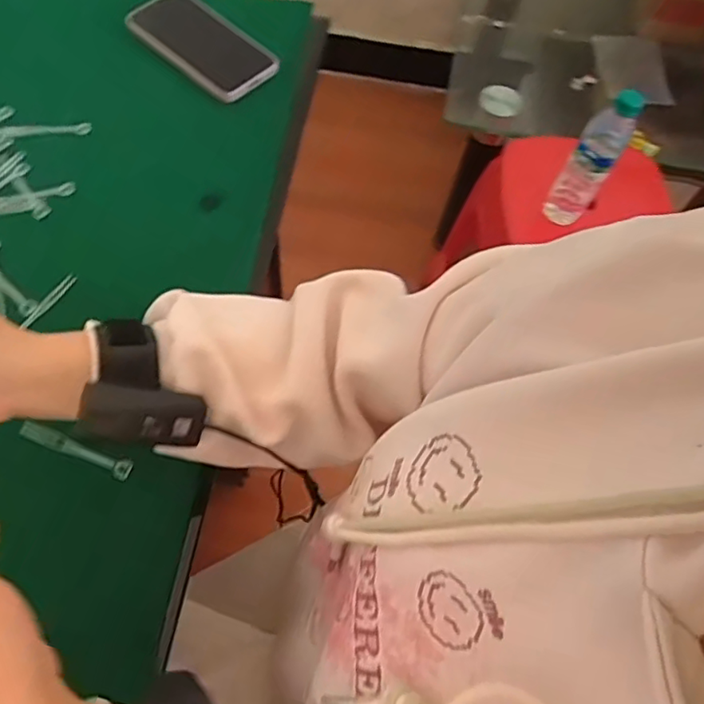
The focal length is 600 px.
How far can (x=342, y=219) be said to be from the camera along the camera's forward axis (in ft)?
4.773

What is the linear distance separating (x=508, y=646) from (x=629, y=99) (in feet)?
2.379

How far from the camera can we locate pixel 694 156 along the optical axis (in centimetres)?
105.9

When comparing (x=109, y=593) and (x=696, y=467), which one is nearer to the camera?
(x=696, y=467)

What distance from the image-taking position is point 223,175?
74.9 cm

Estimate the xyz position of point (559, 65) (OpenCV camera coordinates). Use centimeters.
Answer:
(42.5, -58.8, 122.5)

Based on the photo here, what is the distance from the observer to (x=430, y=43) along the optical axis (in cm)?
156.5

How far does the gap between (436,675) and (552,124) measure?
1.084 metres

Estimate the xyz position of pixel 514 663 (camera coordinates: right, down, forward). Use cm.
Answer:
(6.4, 12.3, 23.5)

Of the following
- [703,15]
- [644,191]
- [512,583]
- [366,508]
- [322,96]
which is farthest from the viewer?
[322,96]

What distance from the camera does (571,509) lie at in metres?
0.222

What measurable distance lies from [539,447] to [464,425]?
0.129 feet

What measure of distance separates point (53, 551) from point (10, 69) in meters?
0.541

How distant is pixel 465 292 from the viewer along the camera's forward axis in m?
0.353

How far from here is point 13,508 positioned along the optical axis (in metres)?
0.452

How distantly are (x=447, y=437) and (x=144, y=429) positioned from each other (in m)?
0.173

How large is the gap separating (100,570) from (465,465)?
0.334 metres

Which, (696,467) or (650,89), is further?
(650,89)

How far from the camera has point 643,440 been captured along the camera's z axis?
9.20 inches

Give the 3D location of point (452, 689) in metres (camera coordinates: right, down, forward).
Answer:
(0.043, 0.144, 0.255)

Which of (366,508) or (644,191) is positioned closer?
(366,508)

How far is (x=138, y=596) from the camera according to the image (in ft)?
1.555

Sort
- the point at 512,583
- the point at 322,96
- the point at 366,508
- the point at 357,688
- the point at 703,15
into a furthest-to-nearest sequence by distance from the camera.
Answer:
the point at 322,96 → the point at 703,15 → the point at 366,508 → the point at 357,688 → the point at 512,583
